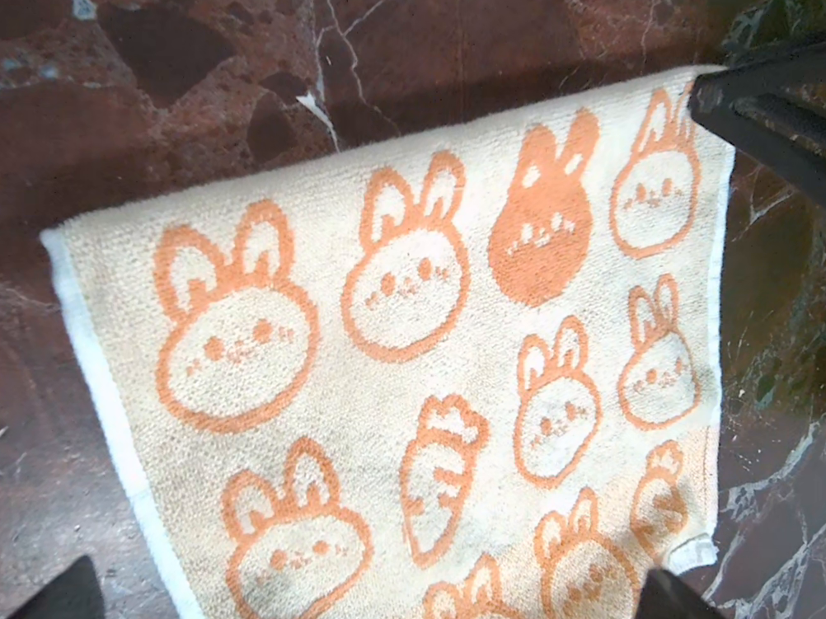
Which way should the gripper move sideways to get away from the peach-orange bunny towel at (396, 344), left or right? left
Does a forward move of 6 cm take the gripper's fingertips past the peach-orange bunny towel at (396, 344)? no
